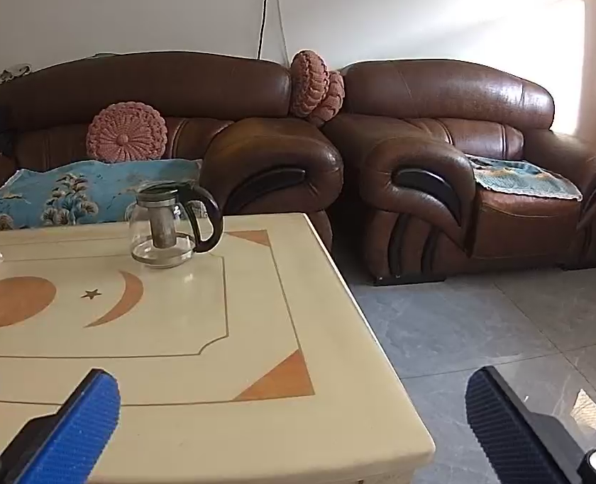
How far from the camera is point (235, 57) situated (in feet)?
6.830

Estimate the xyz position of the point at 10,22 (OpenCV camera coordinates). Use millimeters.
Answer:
(-1554, -1207, 1767)

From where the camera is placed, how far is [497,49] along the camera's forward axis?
88.74 inches

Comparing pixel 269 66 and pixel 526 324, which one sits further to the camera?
pixel 269 66

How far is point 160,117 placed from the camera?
187.3 cm

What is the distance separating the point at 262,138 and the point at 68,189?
73.1 cm

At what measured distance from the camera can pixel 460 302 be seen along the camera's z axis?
1.595 metres

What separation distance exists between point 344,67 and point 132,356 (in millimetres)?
2012

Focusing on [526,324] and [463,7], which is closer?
[526,324]

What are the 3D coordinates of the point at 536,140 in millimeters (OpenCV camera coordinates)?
(1303, -557, 2083)

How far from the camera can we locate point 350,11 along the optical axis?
207.9 centimetres

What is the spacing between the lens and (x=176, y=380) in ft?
1.705

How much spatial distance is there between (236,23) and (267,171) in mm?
1076

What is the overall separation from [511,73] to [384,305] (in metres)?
1.782

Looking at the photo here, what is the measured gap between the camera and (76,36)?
1883 mm

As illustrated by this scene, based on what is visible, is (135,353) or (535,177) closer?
(135,353)

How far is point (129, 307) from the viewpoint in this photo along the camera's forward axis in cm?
67.7

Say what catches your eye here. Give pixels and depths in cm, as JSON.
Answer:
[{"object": "cream coffee table", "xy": [155, 381], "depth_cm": 51.6}]
